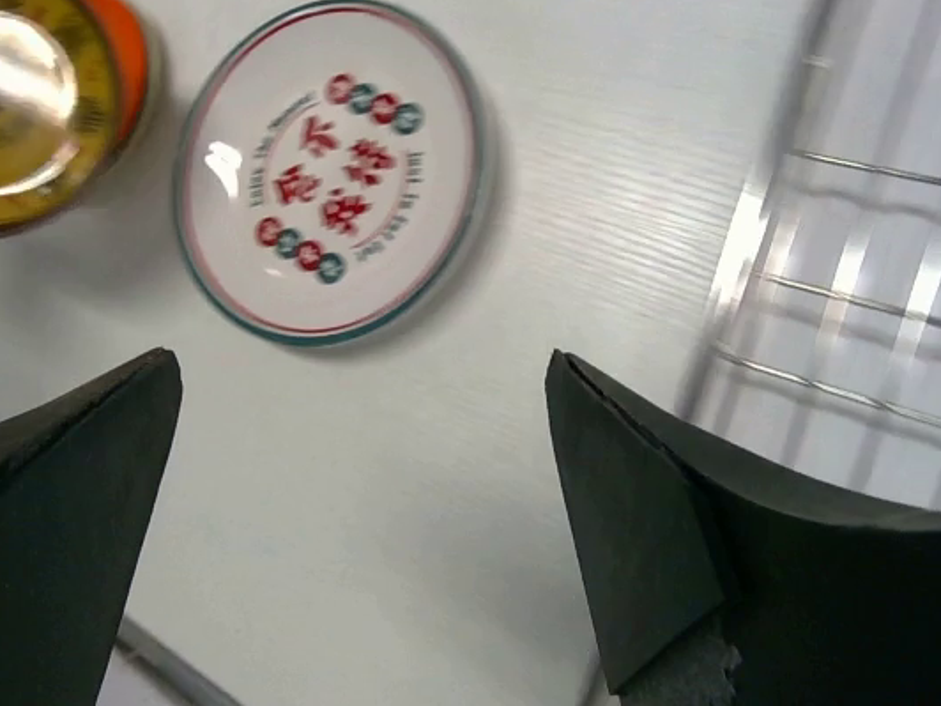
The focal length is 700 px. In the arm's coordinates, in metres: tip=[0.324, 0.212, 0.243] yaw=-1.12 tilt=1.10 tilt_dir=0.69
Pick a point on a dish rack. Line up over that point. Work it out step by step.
Dish rack: at (825, 374)
Going straight down, the gripper lands at: (566, 389)
Gap right in the picture: about 0.114 m
Gap up in the picture: about 0.005 m
Picture right, in the arm's axes = (cos(yaw), sin(yaw)) = (cos(-1.12), sin(-1.12)) = (0.436, -0.900)
Picture up, in the arm's axes = (-sin(yaw), cos(yaw)) = (0.900, 0.436)
Move = gap right * picture right + gap up * picture up = 0.114 * (0.436, -0.900) + 0.005 * (0.900, 0.436) = (0.054, -0.100) m
Goal = tip + move = (0.324, 0.212) + (0.054, -0.100) = (0.378, 0.112) m
Distance to move = sqrt(0.054^2 + (-0.100)^2) = 0.114 m
Lined up before moving (within 0.02 m)? 0.114 >= 0.02, so no
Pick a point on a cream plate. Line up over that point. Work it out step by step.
Cream plate: at (329, 167)
Going straight down, the gripper lands at: (566, 389)
Gap right in the picture: about -0.129 m
Gap up in the picture: about 0.128 m
Picture right, in the arm's axes = (cos(yaw), sin(yaw)) = (cos(-1.12), sin(-1.12)) = (0.436, -0.900)
Picture up, in the arm's axes = (-sin(yaw), cos(yaw)) = (0.900, 0.436)
Move = gap right * picture right + gap up * picture up = -0.129 * (0.436, -0.900) + 0.128 * (0.900, 0.436) = (0.059, 0.172) m
Goal = tip + move = (0.324, 0.212) + (0.059, 0.172) = (0.383, 0.384) m
Distance to move = sqrt(0.059^2 + 0.172^2) = 0.182 m
Lined up before moving (within 0.02 m)? 0.182 >= 0.02, so no
